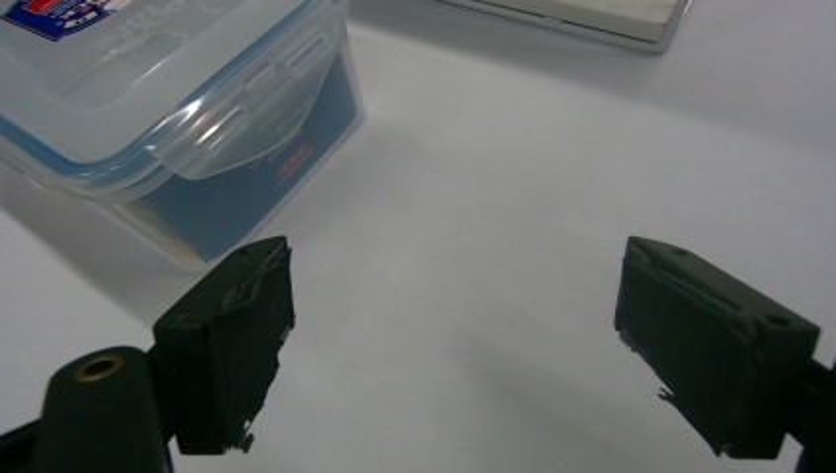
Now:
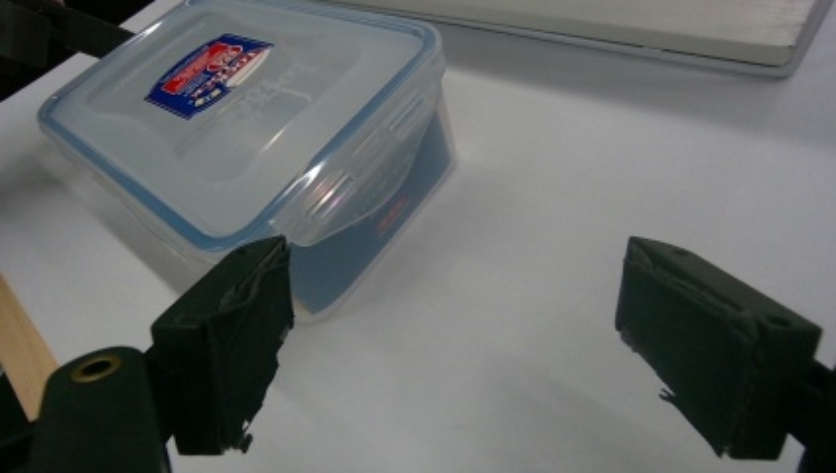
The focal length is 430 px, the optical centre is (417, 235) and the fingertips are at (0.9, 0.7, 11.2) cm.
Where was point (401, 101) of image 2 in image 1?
[299, 37]
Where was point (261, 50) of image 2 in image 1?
out of view
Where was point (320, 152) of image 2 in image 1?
[207, 82]
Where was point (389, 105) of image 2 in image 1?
[286, 39]
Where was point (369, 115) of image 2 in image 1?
[264, 46]
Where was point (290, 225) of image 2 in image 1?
[173, 154]
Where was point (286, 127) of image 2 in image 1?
[174, 53]
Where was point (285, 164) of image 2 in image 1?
[168, 90]
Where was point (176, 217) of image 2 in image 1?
[34, 143]
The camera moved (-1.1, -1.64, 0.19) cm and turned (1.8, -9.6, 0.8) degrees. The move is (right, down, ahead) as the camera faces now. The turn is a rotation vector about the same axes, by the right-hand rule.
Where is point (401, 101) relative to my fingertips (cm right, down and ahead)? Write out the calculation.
Same point in image 1: (299, 37)
Lens distortion: small
Without the rotation = (299, 37) rotated by (-1.8, 9.6, -0.8) degrees = (372, 60)
Parallax in y = 60 - 101 = -41 px
Pixels from centre = 60 - 235 = -175 px
Depth = (focal length · move down - pixels from centre · move ahead) / parallax = (430 · (-1.64) - (-175) · 0.19) / (-41) = (-705.2 - (-33.25)) / (-41) = -671.95 / (-41) = 16.4 cm
Right of the camera = (x - centre x) · depth / focal length = (401 - 417) · 16.4 / 430 = -0.6 cm
Down from the camera = (y - centre y) · depth / focal length = (101 - 235) · 16.4 / 430 = -5.1 cm
Offset = (right, down, depth) - fingertips = (-0.6, -5.1, 16.4) - (0.9, 0.7, 11.2) = (-1.5, -5.8, 5.2) cm
Between the fingers? no
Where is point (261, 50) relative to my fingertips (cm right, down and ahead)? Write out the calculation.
Same point in image 1: out of view, so can't triangulate
Estimated depth ≈ 19.1 cm
Right of the camera = (x - centre x) · depth / focal length = (261 - 417) · 19.1 / 430 = -6.9 cm
Down from the camera = (y - centre y) · depth / focal length = (50 - 235) · 19.1 / 430 = -8.2 cm
Offset = (right, down, depth) - fingertips = (-6.9, -8.2, 19.1) - (0.9, 0.7, 11.2) = (-7.8, -8.9, 7.9) cm
Between the fingers? no
